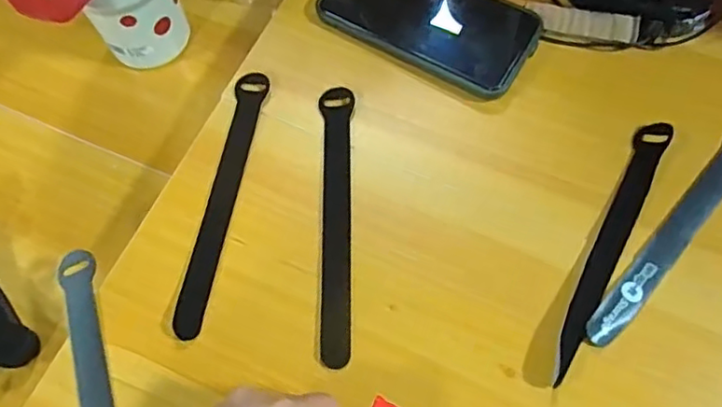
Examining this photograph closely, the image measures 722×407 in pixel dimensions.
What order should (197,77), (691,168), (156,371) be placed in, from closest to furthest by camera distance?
(156,371)
(691,168)
(197,77)

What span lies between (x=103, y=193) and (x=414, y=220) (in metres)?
0.25

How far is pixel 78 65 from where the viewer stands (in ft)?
1.73

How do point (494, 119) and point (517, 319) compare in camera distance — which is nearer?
point (517, 319)

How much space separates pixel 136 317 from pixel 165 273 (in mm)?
33

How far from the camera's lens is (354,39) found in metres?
0.46

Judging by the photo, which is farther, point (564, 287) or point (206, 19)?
point (206, 19)

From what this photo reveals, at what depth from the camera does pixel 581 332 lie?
0.36m

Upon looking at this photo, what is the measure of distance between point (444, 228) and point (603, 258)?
0.10 metres

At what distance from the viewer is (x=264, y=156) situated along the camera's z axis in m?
0.42

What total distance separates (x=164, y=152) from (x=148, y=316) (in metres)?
0.16

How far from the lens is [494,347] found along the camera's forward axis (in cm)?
36.6

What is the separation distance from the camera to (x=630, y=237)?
0.39 m

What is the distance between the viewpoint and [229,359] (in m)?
0.37

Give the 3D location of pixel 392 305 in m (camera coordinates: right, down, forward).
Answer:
(0.020, 0.065, 0.377)

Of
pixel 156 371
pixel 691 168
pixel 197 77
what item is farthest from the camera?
pixel 197 77

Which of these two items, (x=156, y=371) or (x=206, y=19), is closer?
(x=156, y=371)

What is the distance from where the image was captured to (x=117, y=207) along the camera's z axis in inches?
18.30

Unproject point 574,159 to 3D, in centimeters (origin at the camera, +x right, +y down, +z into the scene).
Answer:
(15.0, -3.1, 41.7)

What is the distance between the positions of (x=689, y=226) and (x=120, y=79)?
46.5 centimetres

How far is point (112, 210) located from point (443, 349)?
0.909 feet

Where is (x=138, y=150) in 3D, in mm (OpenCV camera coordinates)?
(-182, -43, 485)

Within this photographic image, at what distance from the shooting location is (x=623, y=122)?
0.43 meters
